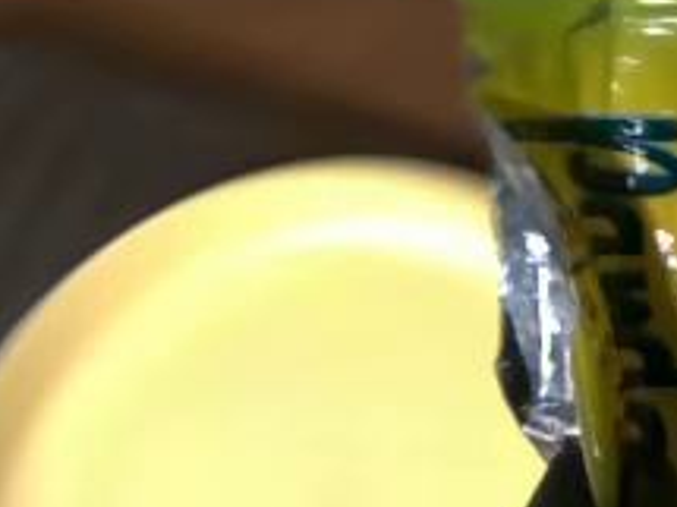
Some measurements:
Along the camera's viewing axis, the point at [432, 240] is 26 cm out.
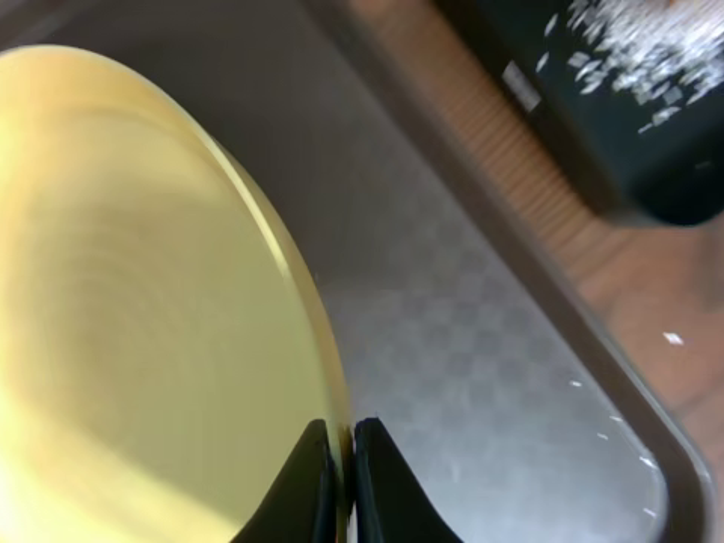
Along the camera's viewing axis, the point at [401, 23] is 25 cm out.
